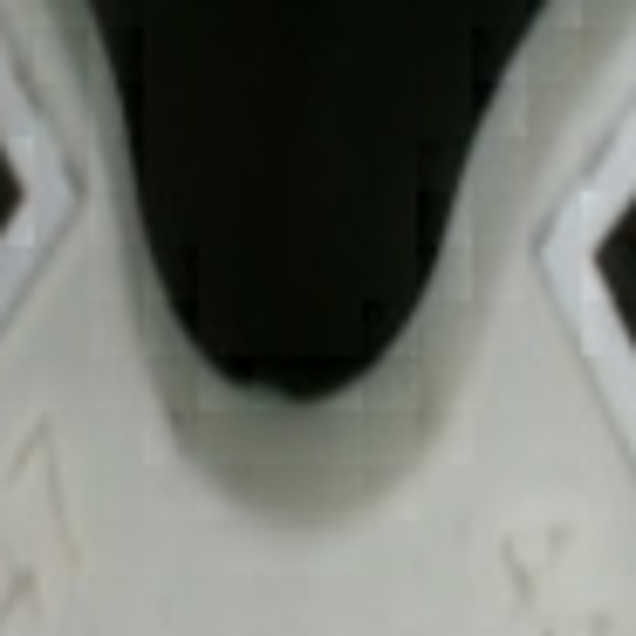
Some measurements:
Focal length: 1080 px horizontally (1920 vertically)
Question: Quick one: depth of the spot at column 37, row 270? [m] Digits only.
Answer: 0.07

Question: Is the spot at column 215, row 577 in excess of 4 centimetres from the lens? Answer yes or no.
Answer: yes

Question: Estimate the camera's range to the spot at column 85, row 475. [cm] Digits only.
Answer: 7

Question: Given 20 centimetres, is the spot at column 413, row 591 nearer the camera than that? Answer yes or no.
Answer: yes

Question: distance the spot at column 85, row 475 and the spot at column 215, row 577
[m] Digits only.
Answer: 0.01

